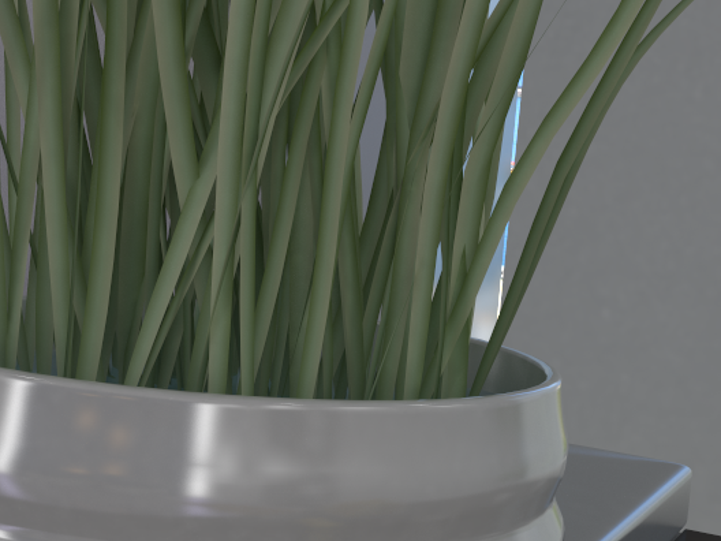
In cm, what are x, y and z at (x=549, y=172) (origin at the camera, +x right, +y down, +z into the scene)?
(52, -27, 329)

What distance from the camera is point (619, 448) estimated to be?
3.23 meters

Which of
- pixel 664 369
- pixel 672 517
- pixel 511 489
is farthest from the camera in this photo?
pixel 664 369

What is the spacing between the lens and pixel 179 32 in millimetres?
206

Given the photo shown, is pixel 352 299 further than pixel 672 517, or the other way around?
pixel 672 517

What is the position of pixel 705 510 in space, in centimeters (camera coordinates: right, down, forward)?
(89, 62, 313)

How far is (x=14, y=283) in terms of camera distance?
225mm

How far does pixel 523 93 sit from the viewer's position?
3323 millimetres

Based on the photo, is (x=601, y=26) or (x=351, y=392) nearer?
(x=351, y=392)

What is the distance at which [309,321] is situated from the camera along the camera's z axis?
8.1 inches

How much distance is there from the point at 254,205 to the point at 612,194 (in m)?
3.10

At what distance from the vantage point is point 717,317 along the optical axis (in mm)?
3106

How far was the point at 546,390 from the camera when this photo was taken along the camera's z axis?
0.23m

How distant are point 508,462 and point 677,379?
3.06 m

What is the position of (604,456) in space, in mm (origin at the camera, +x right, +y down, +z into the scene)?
(225, 172, 1121)

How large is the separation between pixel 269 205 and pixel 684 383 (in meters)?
3.04

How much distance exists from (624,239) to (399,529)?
10.1 feet

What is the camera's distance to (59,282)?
219 millimetres

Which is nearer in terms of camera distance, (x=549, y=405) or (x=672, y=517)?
(x=549, y=405)

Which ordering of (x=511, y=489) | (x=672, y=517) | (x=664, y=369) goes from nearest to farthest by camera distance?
1. (x=511, y=489)
2. (x=672, y=517)
3. (x=664, y=369)

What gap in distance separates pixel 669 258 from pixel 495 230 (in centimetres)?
304

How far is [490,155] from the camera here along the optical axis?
227mm
